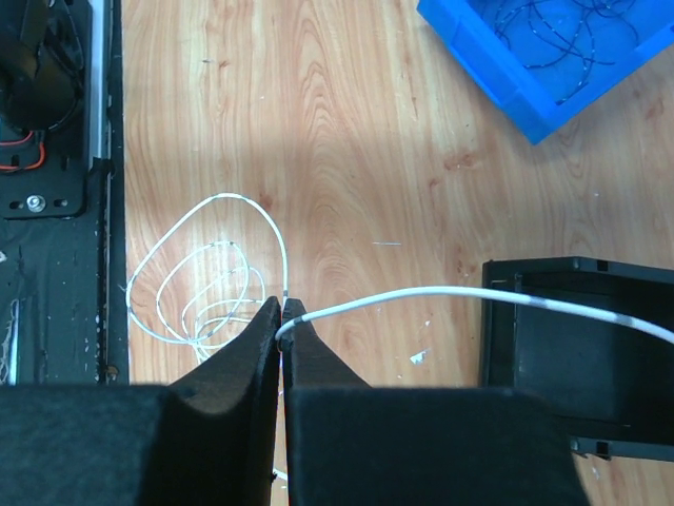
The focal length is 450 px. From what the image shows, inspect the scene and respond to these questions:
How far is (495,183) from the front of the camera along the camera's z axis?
392 millimetres

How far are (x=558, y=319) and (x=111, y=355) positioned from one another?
358 millimetres

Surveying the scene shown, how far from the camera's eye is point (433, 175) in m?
0.389

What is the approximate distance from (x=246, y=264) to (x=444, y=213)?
16.9 centimetres

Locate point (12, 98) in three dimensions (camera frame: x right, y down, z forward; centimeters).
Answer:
(-22.0, -10.4, 28.7)

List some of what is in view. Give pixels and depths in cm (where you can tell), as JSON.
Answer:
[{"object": "strand", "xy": [514, 299]}, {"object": "black open box", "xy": [588, 364], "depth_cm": 37.3}]

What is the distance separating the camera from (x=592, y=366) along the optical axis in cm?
37.3

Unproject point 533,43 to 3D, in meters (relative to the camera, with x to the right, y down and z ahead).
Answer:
(0.173, -0.185, 0.410)

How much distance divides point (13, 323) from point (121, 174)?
0.473 feet

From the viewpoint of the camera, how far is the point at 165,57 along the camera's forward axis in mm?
384

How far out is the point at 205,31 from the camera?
1.282ft

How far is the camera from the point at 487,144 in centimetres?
39.7

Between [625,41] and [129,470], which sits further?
[625,41]

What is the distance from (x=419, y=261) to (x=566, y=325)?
127 mm

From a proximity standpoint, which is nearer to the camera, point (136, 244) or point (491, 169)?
point (136, 244)

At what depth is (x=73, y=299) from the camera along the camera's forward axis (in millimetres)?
344

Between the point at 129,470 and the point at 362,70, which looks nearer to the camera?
the point at 129,470

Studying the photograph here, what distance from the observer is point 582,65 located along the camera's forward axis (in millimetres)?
410
